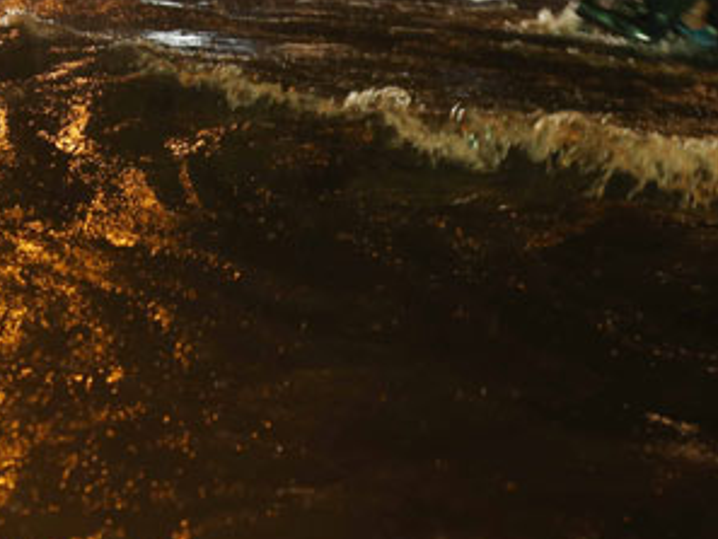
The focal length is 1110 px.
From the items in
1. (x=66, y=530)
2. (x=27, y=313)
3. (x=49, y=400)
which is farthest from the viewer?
(x=27, y=313)

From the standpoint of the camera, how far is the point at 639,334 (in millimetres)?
3171

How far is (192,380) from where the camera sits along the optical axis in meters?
2.80

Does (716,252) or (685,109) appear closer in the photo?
(716,252)

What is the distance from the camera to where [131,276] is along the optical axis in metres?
3.46

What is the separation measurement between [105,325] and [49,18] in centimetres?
595

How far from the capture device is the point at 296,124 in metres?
5.45

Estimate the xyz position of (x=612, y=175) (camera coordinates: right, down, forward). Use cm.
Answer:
(111, -41, 479)

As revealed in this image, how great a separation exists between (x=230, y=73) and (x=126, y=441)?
170 inches

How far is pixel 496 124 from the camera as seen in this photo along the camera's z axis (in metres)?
5.55

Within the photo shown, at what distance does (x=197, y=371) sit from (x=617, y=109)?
3.86m

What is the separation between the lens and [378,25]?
894 cm

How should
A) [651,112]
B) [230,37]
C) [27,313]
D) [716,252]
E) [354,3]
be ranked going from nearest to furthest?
[27,313] < [716,252] < [651,112] < [230,37] < [354,3]

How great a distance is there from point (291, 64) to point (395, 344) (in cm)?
429

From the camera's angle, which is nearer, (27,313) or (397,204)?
(27,313)

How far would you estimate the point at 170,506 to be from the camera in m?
2.29

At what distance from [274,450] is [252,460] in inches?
2.3

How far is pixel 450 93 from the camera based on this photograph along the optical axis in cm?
631

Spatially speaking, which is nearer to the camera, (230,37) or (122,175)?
(122,175)

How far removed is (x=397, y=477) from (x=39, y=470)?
759mm

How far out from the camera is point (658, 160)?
4.98 metres

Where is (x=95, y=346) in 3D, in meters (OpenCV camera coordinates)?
(-0.70, 0.20, 2.97)

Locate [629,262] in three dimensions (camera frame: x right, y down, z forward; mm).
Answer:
(919, -27, 3758)
